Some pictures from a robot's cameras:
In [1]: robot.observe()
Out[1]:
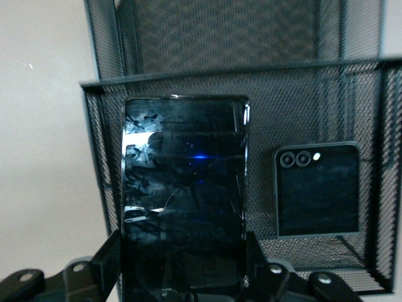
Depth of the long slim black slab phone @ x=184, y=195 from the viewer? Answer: 13.6cm
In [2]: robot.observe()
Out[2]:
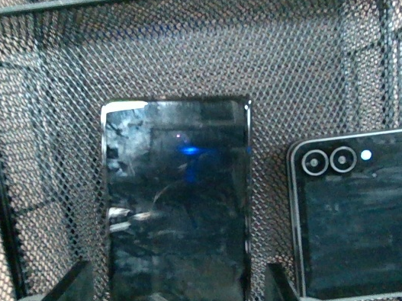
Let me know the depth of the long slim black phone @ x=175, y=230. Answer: 13.9cm
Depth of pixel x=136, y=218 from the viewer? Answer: 13.9cm
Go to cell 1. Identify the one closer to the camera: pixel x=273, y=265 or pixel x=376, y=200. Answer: pixel x=273, y=265
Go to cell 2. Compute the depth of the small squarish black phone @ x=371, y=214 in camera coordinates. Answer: 14.0cm
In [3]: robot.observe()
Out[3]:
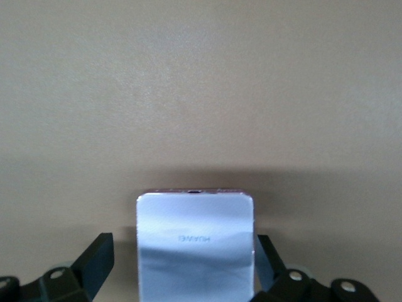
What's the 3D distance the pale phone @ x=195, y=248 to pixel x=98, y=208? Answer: 7.7cm
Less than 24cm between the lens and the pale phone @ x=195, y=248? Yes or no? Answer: yes
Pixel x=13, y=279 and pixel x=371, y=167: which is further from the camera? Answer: pixel x=371, y=167
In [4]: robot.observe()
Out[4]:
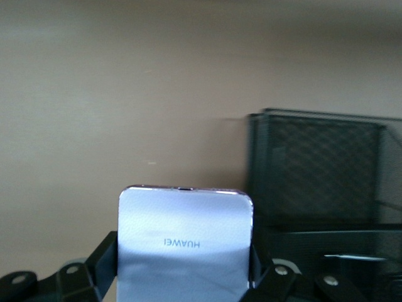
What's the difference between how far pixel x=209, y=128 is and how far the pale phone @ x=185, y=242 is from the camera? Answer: 25.3cm
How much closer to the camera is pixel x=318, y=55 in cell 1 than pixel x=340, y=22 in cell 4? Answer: 9.1cm
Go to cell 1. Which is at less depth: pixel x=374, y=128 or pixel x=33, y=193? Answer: pixel x=374, y=128
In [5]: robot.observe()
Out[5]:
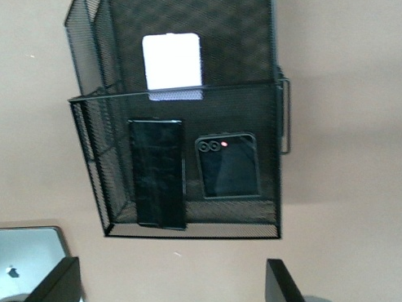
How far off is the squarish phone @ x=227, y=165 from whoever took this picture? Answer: 38.7cm
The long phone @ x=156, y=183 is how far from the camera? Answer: 41.5cm
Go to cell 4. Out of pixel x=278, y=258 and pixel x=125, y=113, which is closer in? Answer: pixel x=278, y=258
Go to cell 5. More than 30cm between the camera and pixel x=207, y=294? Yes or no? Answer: yes
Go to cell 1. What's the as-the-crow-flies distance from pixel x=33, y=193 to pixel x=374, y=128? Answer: 44.7cm
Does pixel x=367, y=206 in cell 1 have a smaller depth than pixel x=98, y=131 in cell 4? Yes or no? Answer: yes
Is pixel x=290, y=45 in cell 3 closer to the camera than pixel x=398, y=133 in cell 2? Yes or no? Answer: no
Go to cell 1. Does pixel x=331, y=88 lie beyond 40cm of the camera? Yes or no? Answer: no
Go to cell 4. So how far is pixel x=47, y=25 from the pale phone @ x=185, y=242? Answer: 38.8cm
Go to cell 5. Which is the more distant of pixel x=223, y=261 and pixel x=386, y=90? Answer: pixel x=223, y=261
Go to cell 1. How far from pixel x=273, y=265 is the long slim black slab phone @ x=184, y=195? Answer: 5.7cm
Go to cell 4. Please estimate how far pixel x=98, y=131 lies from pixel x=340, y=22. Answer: 43.6cm
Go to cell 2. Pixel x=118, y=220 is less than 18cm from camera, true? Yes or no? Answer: yes
